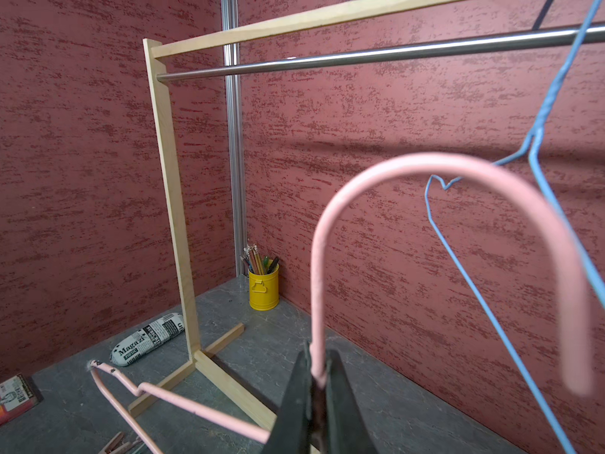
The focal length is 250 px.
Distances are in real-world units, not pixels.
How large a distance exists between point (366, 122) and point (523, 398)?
0.55 meters

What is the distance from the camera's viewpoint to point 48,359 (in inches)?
25.32

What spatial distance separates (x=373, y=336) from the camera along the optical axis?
2.100 feet

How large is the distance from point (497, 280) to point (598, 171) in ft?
0.64

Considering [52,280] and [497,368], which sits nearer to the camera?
[497,368]

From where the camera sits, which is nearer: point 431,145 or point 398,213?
point 431,145

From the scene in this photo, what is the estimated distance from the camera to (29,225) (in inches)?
22.06

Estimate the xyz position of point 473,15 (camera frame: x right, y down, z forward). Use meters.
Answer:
(0.257, -0.295, 0.361)

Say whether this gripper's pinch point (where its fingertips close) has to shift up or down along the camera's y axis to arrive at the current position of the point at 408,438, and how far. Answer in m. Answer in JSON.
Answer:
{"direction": "down", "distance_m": 0.316}

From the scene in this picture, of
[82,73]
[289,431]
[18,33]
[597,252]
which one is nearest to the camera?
[289,431]

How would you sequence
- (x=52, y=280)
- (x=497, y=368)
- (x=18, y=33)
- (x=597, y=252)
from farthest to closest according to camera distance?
(x=52, y=280)
(x=18, y=33)
(x=497, y=368)
(x=597, y=252)

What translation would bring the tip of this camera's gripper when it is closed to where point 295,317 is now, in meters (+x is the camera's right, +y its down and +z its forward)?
(-0.023, 0.199, 0.664)

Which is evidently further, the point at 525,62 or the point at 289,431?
the point at 525,62

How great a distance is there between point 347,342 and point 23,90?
0.85 meters

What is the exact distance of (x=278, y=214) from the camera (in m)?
0.79

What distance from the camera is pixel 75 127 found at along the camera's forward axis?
570mm

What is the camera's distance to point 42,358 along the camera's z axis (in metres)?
0.64

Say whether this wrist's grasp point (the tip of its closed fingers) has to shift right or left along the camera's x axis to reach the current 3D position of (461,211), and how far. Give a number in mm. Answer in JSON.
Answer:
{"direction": "right", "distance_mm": 276}

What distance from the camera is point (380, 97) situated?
0.48 meters

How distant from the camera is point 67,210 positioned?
596 millimetres

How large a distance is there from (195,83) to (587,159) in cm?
83.9

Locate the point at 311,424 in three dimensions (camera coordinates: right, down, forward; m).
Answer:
(0.003, 0.056, 0.078)

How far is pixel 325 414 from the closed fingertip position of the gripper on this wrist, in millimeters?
17

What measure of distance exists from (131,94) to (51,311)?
20.03 inches

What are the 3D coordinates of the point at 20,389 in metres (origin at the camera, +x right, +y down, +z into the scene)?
(-0.550, 0.296, 0.531)

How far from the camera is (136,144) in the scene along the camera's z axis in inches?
25.93

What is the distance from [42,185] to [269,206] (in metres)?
0.51
